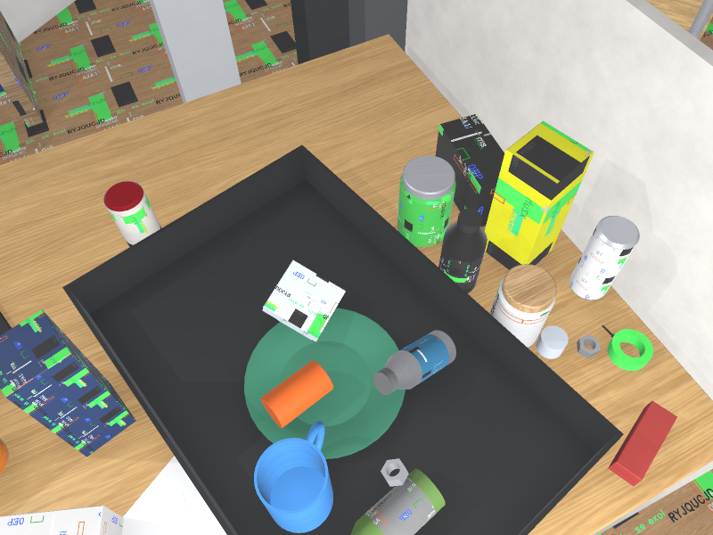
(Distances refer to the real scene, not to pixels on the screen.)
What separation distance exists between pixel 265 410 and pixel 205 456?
0.090m

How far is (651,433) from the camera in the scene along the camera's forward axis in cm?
72.2

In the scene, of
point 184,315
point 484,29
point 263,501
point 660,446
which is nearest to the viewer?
point 263,501

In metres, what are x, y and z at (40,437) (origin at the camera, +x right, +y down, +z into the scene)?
(-0.402, 0.216, 0.764)

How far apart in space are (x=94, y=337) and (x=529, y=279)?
23.49 inches

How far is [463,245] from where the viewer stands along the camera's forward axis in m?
0.777

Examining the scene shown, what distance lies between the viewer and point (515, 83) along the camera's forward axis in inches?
38.11

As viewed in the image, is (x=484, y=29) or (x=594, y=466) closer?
(x=594, y=466)

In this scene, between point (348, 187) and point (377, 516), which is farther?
point (348, 187)

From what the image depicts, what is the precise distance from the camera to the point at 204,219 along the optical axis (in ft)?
2.921

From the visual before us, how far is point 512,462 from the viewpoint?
731 mm

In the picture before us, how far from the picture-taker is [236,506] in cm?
71.0

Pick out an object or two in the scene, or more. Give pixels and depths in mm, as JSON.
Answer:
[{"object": "cylinder", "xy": [297, 393], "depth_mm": 728}, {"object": "nut", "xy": [390, 466], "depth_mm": 690}, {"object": "block", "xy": [643, 443], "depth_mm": 716}, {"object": "bottle", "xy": [463, 249], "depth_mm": 779}]

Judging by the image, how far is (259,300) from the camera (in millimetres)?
865

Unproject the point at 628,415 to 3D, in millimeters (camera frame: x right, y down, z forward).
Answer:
(347, 189, 764)

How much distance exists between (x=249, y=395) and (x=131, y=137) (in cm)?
55.4

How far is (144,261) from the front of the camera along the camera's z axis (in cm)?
86.4

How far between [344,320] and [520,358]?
0.783 feet
